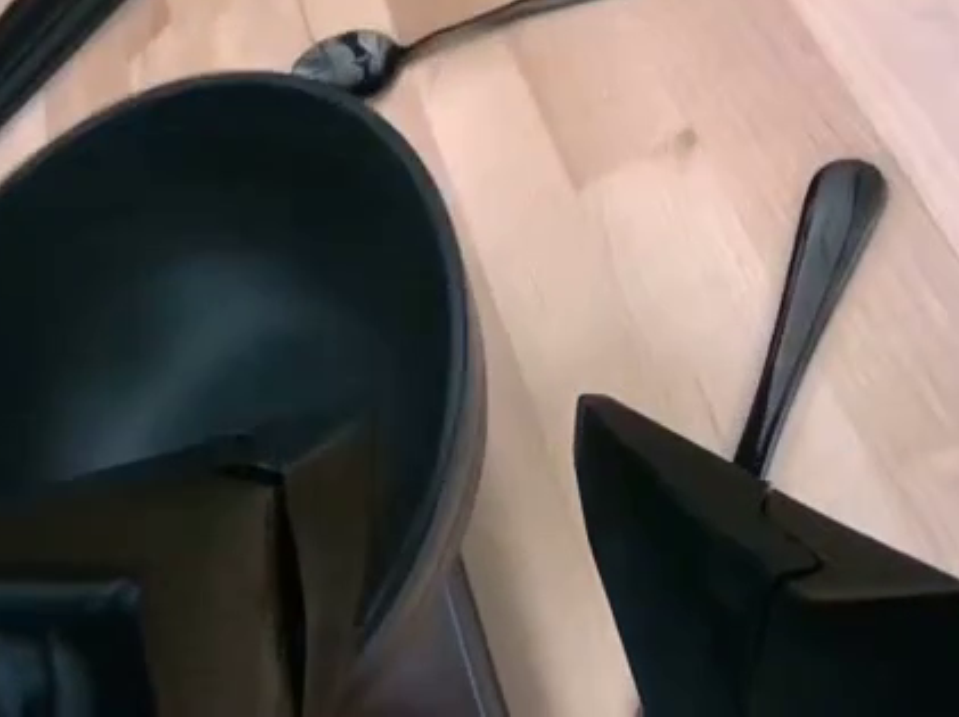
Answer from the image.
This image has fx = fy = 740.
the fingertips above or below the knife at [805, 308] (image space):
below
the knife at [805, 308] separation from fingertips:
169 millimetres
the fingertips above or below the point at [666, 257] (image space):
below
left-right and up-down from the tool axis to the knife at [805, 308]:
115 millimetres to the right; 22 millimetres down
